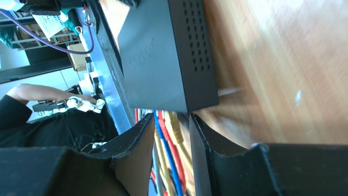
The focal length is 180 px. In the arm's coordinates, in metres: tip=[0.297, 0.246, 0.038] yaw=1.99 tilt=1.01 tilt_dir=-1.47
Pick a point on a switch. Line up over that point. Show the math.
Switch: at (163, 57)
Going straight down, the gripper lands at: (198, 105)
Error right in the picture ≈ -0.008 m
Error up in the picture ≈ 0.052 m
Picture right, in the arm's axes = (cos(yaw), sin(yaw)) = (cos(1.99), sin(1.99)) = (-0.407, 0.913)
Picture up, in the arm's axes = (-sin(yaw), cos(yaw)) = (-0.913, -0.407)
Move = error right * picture right + error up * picture up = -0.008 * (-0.407, 0.913) + 0.052 * (-0.913, -0.407) = (-0.044, -0.028) m
New position = tip + move = (0.297, 0.246) + (-0.044, -0.028) = (0.253, 0.218) m
Length of the move = sqrt((-0.044)^2 + (-0.028)^2) = 0.052 m
Lined up before the move (within 0.02 m)? 0.052 >= 0.02, so no
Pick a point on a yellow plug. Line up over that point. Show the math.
Yellow plug: at (175, 127)
Going straight down, the gripper lands at: (198, 105)
Error right in the picture ≈ -0.003 m
Error up in the picture ≈ -0.017 m
Picture right, in the arm's axes = (cos(yaw), sin(yaw)) = (cos(1.99), sin(1.99)) = (-0.407, 0.913)
Picture up, in the arm's axes = (-sin(yaw), cos(yaw)) = (-0.913, -0.407)
Move = error right * picture right + error up * picture up = -0.003 * (-0.407, 0.913) + (-0.017) * (-0.913, -0.407) = (0.017, 0.004) m
New position = tip + move = (0.297, 0.246) + (0.017, 0.004) = (0.314, 0.250) m
Length of the move = sqrt(0.017^2 + 0.004^2) = 0.017 m
Lined up before the move (within 0.02 m)? 0.017 < 0.02, so yes
